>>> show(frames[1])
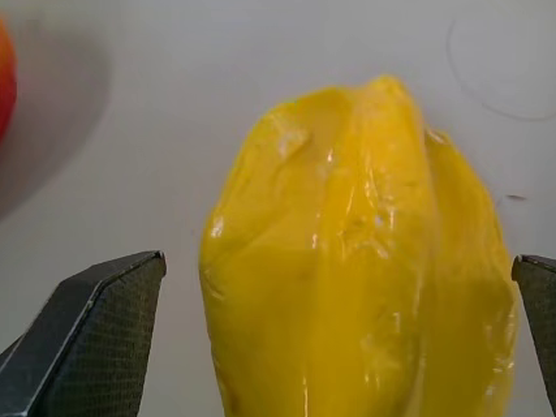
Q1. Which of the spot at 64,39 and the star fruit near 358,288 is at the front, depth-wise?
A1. star fruit near 358,288

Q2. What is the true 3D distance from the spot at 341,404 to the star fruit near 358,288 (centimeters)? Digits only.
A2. 1.8

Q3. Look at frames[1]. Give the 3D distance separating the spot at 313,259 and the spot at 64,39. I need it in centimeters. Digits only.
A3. 13.2

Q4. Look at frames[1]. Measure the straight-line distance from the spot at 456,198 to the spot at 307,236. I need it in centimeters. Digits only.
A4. 3.2

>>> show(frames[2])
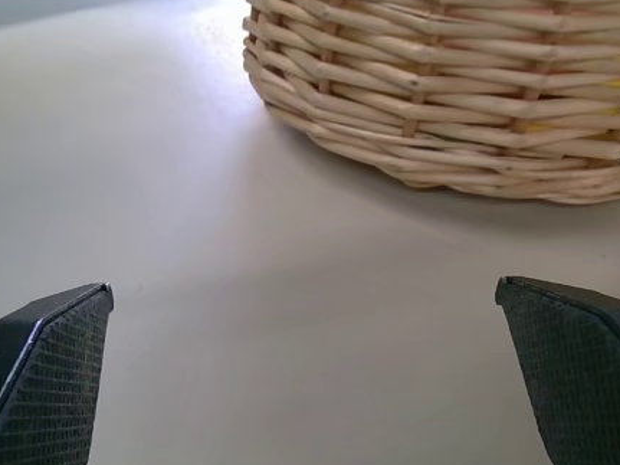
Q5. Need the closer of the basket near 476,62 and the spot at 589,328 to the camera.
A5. spot at 589,328

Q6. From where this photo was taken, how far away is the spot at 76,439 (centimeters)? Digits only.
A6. 7.5

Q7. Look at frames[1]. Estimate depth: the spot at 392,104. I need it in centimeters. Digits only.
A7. 9.9

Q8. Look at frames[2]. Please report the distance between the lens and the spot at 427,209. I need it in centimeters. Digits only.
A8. 21.7

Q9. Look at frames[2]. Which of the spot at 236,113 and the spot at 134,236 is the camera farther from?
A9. spot at 236,113

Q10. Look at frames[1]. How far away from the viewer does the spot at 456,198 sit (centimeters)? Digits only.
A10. 10.0

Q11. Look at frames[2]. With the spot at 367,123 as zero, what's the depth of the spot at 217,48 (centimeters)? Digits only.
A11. 12.5

